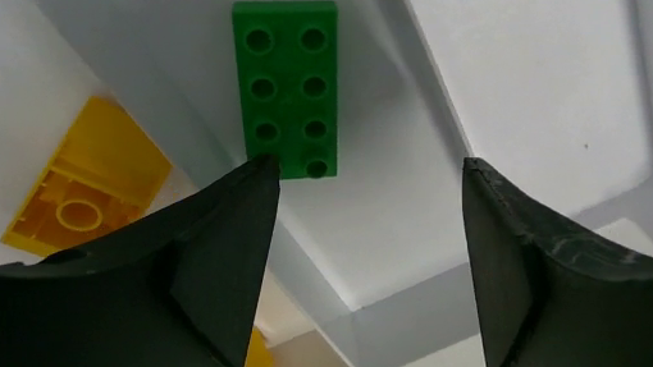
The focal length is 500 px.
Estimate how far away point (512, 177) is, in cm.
21.3
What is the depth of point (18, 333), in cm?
5.0
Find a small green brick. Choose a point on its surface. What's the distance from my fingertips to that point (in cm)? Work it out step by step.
Where the fingertips would meet: at (367, 167), depth: about 14.9 cm
Small green brick: at (283, 39), depth: about 15.3 cm
Ahead = object depth - fingertip depth = 15.3 - 14.9 = 0.4 cm
Right of the fingertips: about -2.6 cm
Down from the fingertips: about -3.9 cm
Total distance = sqrt(ahead^2 + right^2 + down^2) = sqrt(0.4^2 + (-2.6)^2 + (-3.9)^2) = 4.7 cm
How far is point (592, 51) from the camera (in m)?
0.188
